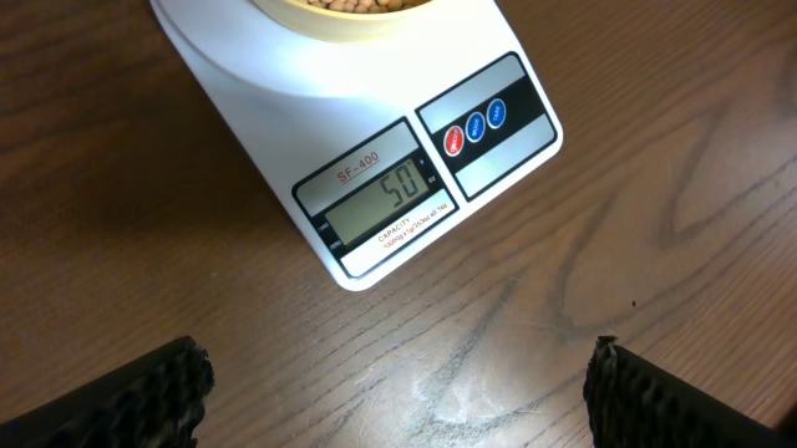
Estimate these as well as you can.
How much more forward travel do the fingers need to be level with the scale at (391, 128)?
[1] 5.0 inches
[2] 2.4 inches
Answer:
[1] 5.0 inches
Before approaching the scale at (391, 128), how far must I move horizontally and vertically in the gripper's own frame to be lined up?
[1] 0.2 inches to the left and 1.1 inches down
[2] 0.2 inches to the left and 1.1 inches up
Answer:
[2] 0.2 inches to the left and 1.1 inches up
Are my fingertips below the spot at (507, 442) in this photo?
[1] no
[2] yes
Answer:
[1] no
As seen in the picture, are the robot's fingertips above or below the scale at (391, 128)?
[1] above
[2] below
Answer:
[2] below
